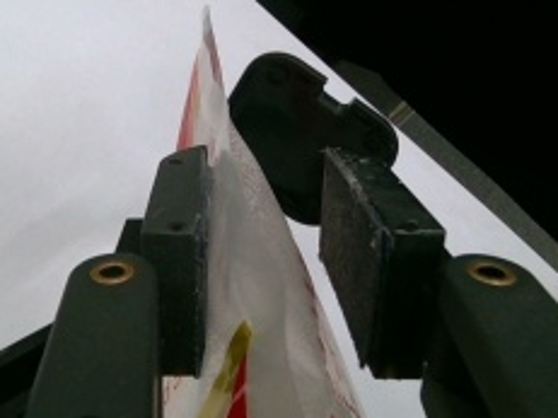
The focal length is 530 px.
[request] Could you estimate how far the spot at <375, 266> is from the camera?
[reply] 84 mm
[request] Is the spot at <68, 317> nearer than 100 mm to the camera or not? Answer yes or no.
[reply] yes
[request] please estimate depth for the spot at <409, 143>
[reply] 471 mm
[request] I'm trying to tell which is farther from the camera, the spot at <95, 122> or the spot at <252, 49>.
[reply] the spot at <252, 49>
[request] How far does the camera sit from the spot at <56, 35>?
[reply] 362 mm
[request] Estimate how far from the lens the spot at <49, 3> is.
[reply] 373 mm
